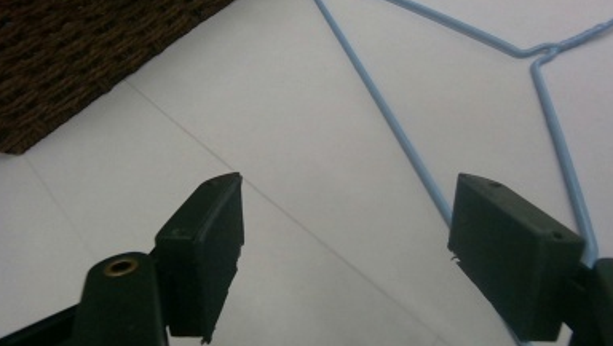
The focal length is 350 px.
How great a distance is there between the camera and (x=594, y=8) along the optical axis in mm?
238

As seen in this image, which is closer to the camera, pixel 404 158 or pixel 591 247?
pixel 591 247

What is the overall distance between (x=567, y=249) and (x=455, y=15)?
0.801ft

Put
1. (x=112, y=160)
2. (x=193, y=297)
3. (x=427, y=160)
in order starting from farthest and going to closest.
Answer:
1. (x=112, y=160)
2. (x=427, y=160)
3. (x=193, y=297)

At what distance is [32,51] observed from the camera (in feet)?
0.780

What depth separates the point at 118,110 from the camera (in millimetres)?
269

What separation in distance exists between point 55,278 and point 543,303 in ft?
0.771

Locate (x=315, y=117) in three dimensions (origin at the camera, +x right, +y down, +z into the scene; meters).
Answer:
(0.006, -0.037, 0.231)

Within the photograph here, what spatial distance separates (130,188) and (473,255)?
20.9cm

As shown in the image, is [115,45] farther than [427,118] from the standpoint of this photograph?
Yes

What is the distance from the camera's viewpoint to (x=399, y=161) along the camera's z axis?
20.0cm

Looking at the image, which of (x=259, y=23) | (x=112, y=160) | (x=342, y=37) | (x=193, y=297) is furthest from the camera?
(x=259, y=23)

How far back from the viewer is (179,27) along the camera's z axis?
0.989 ft

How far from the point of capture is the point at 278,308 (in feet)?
0.551

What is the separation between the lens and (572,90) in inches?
8.09

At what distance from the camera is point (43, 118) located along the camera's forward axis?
26.0 centimetres

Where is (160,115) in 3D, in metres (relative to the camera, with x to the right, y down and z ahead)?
(-0.107, -0.042, 0.258)

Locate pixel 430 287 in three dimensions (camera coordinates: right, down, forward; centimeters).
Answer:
(5.8, 5.4, 16.0)

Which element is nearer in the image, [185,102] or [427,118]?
[427,118]

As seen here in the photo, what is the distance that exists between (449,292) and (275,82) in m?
0.180

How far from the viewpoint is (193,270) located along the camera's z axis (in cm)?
6.8

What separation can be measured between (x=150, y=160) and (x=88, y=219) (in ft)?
0.170

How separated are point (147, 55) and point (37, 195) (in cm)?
13.5
